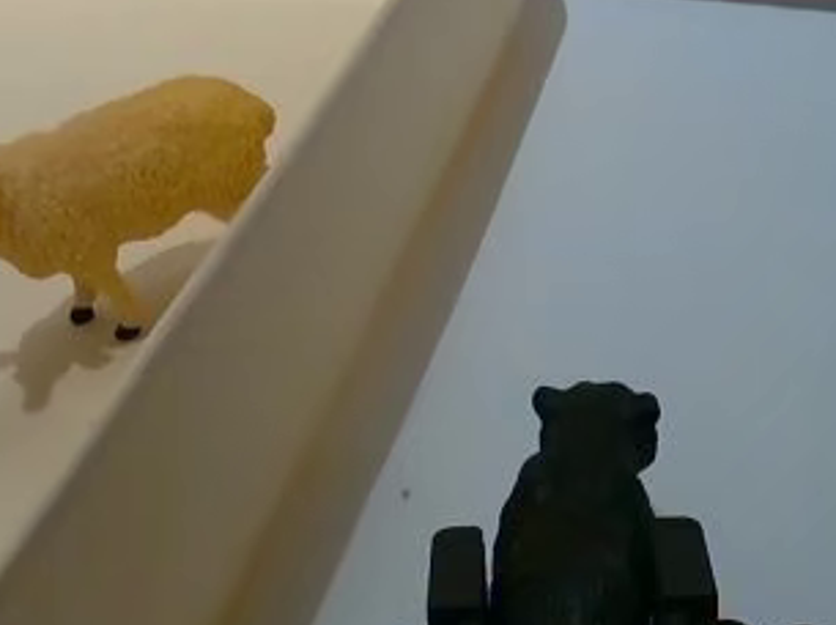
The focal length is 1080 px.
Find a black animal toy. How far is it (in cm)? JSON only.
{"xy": [574, 500], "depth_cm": 16.6}
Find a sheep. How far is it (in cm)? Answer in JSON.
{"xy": [83, 179], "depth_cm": 23.7}
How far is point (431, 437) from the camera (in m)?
0.245
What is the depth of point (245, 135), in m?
0.256
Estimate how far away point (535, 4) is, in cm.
38.1
